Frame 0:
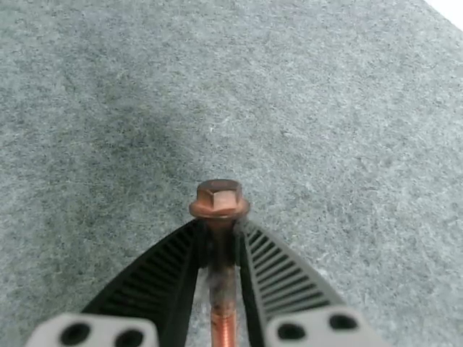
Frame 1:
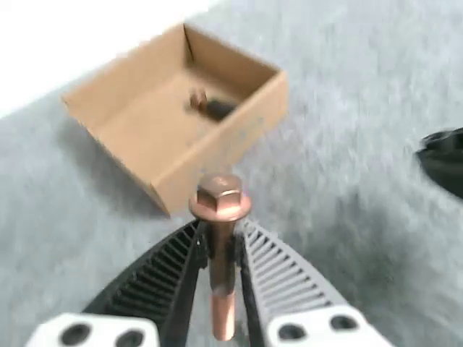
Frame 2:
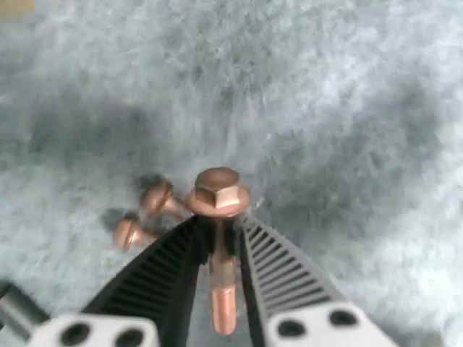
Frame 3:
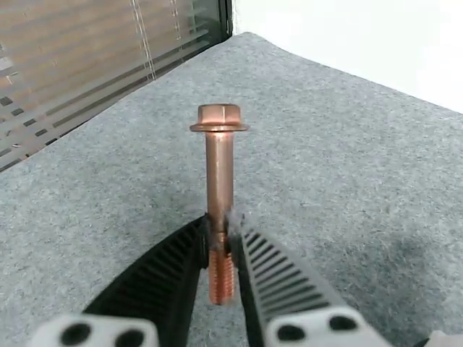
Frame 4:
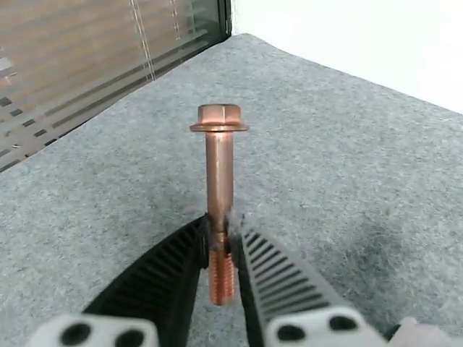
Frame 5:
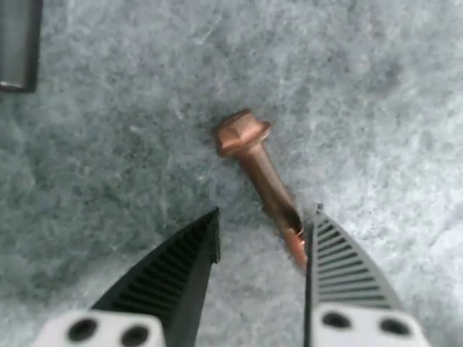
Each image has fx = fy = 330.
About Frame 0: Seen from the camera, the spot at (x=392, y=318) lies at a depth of 8.9 inches.
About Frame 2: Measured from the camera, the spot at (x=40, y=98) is 6.2 inches away.
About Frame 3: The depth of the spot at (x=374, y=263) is 12.7 inches.
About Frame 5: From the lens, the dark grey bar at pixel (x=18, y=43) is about 3.5 inches away.
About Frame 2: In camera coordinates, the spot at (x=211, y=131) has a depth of 6.3 inches.
